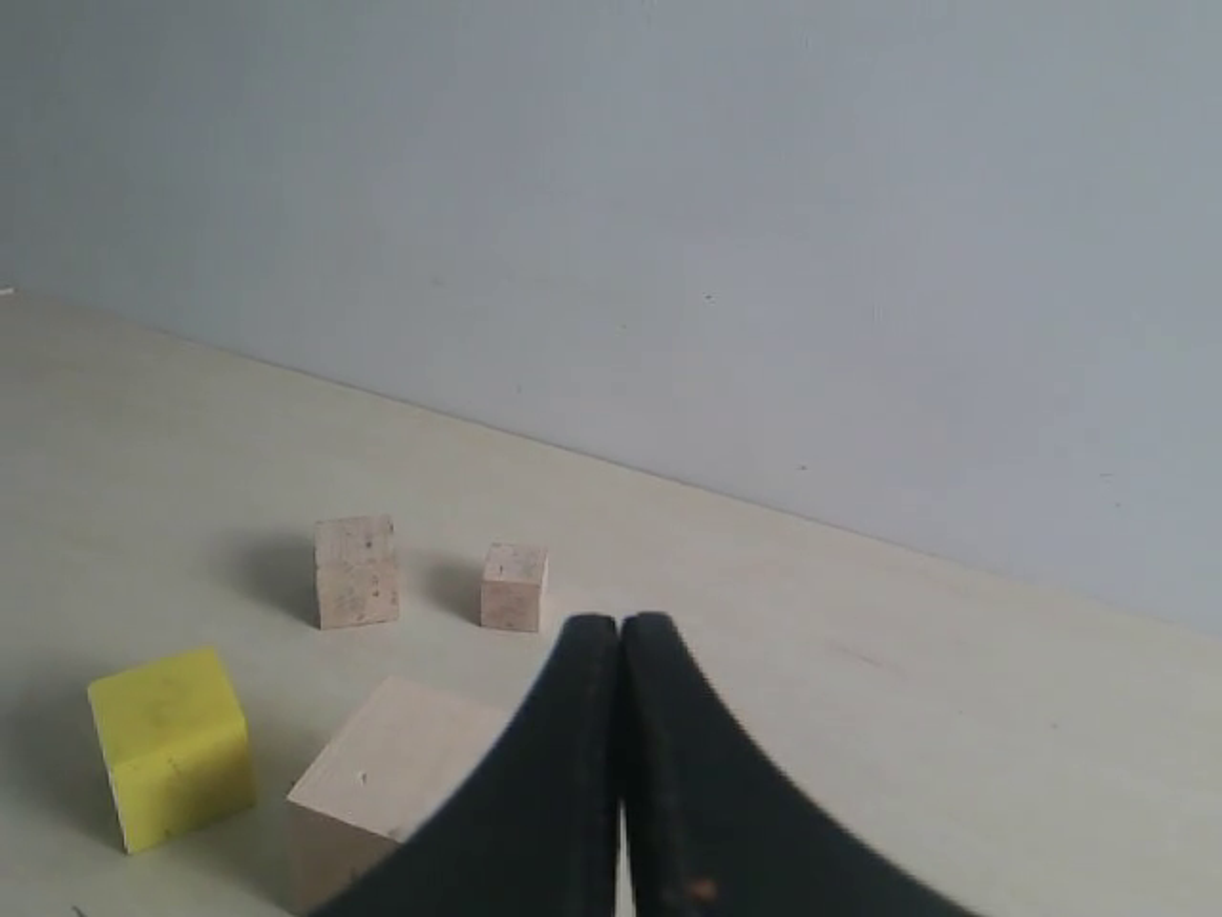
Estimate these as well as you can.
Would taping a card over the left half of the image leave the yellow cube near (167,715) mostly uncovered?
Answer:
no
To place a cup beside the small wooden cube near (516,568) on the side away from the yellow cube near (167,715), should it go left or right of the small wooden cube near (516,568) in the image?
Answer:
right
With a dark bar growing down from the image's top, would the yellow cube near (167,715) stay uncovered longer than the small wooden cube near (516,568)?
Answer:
yes
